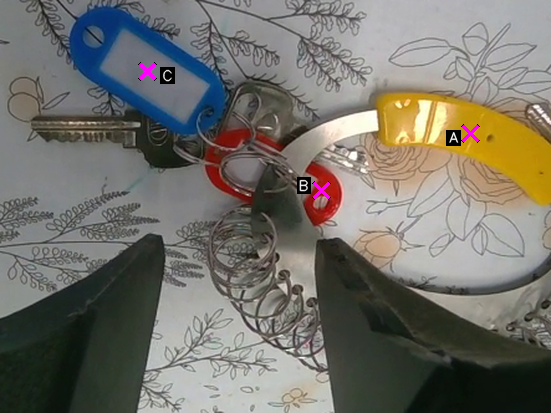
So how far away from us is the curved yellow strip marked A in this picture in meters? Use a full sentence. The camera is separated from the curved yellow strip marked A by 0.159m.
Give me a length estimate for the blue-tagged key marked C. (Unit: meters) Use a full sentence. Along its longest axis, the blue-tagged key marked C measures 0.050m.
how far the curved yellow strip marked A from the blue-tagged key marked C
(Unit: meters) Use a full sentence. The straight-line distance between the curved yellow strip marked A and the blue-tagged key marked C is 0.106m.
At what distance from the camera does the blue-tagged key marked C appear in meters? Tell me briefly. The blue-tagged key marked C sits 0.142m from the camera.
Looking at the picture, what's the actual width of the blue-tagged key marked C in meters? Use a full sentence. To grasp the blue-tagged key marked C, the gripper must open about 0.022m.
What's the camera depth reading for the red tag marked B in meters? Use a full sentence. From where the picture was taken, the red tag marked B is about 0.163m away.
